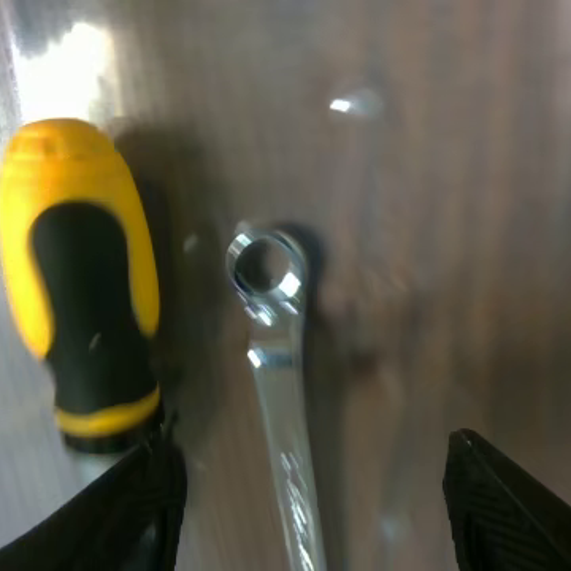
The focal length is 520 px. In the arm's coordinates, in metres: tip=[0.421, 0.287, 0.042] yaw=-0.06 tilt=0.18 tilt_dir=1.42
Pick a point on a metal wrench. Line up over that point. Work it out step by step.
Metal wrench: pixel (273, 294)
Where the gripper would land: (309, 365)
Offset right in the picture ≈ -0.010 m
Offset up in the picture ≈ 0.021 m
Picture right, in the arm's axes = (cos(yaw), sin(yaw)) = (cos(-0.06), sin(-0.06)) = (0.998, -0.060)
Picture up, in the arm's axes = (-sin(yaw), cos(yaw)) = (0.060, 0.998)
Move = offset right * picture right + offset up * picture up = -0.010 * (0.998, -0.060) + 0.021 * (0.060, 0.998) = (-0.009, 0.022) m
Target = tip + move = (0.421, 0.287) + (-0.009, 0.022) = (0.412, 0.309) m
Length of the move = sqrt((-0.009)^2 + 0.022^2) = 0.024 m
Lined up before moving (within 0.02 m)? 0.024 >= 0.02, so no
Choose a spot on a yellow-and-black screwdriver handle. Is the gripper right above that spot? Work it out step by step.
Yellow-and-black screwdriver handle: pixel (72, 224)
Where the gripper would land: (309, 365)
Offset right in the picture ≈ -0.047 m
Offset up in the picture ≈ 0.043 m
Picture right, in the arm's axes = (cos(yaw), sin(yaw)) = (cos(-0.06), sin(-0.06)) = (0.998, -0.060)
Picture up, in the arm's axes = (-sin(yaw), cos(yaw)) = (0.060, 0.998)
Move = offset right * picture right + offset up * picture up = -0.047 * (0.998, -0.060) + 0.043 * (0.060, 0.998) = (-0.044, 0.046) m
Target = tip + move = (0.421, 0.287) + (-0.044, 0.046) = (0.377, 0.333) m
Length of the move = sqrt((-0.044)^2 + 0.046^2) = 0.064 m
Lined up (within 0.02 m)? 0.064 >= 0.02, so no
